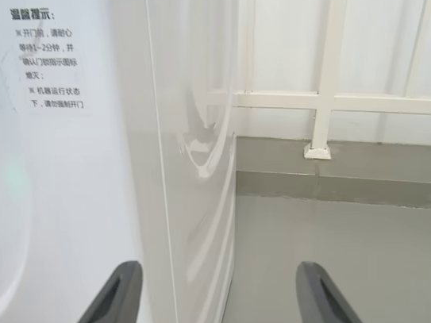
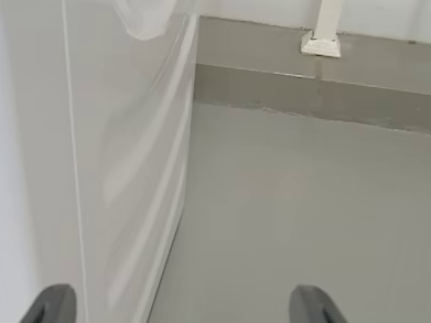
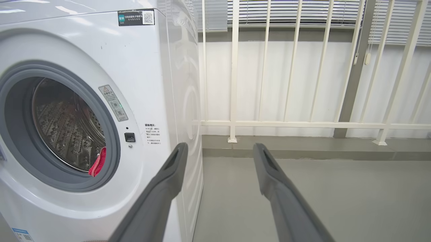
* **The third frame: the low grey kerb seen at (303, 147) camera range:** 125.5 cm.
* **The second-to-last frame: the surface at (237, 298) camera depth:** 63.9 cm.
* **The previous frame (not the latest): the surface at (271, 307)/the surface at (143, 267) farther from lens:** The surface at (271, 307).
